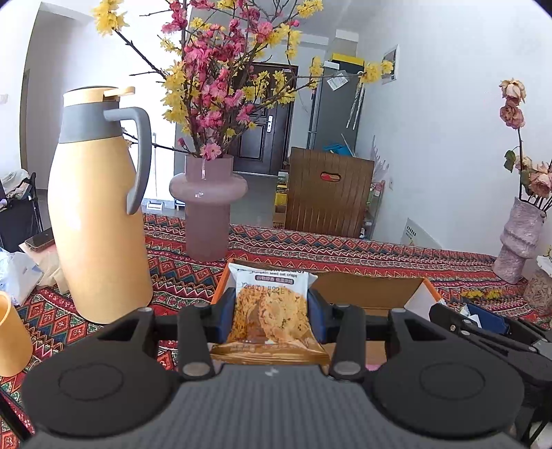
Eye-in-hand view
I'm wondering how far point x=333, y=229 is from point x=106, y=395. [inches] 49.1 inches
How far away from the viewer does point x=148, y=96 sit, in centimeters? 229.4 centimeters
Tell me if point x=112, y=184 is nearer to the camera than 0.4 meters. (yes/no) yes
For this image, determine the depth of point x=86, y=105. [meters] 0.208 meters
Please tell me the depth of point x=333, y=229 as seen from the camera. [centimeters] 124.2 centimeters
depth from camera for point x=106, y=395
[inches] 1.6 inches
